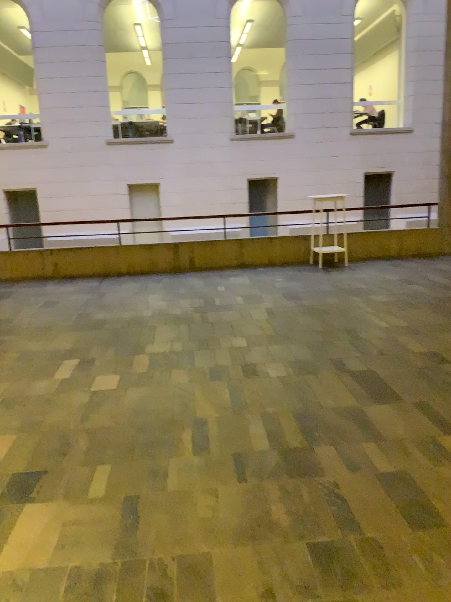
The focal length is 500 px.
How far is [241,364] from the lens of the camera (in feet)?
13.6

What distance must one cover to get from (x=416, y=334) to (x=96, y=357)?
299cm

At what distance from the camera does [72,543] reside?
2.14 m

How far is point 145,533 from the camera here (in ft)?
7.18

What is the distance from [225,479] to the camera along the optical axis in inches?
101

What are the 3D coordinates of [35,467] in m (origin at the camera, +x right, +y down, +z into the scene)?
(-1.04, 0.95, 2.74)

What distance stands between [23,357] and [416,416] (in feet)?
10.9

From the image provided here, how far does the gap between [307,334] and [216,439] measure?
214cm

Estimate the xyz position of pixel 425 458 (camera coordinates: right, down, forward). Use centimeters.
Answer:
(107, 87, 267)

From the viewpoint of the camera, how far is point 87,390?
12.3 feet

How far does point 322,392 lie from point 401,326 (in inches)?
73.0

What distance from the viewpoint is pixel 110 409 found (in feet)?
11.2

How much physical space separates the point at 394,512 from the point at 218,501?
0.81m

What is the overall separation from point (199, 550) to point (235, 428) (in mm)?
1062

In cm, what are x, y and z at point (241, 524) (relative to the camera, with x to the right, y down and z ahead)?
(8, 102, 222)

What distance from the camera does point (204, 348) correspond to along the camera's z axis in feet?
15.1

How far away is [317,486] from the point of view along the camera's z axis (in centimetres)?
246

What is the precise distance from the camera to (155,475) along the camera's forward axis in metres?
2.63
